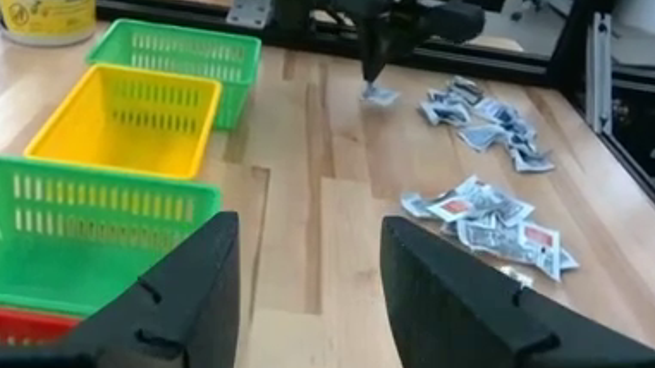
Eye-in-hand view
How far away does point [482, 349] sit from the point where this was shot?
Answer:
7.2 centimeters
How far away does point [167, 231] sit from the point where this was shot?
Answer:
36.0 centimeters
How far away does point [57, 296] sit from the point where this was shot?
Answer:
32.4 centimeters
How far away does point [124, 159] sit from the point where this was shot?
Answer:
44.8 centimeters
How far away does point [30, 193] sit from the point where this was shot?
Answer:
33.9 centimeters
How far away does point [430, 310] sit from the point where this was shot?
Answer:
8.6 centimeters
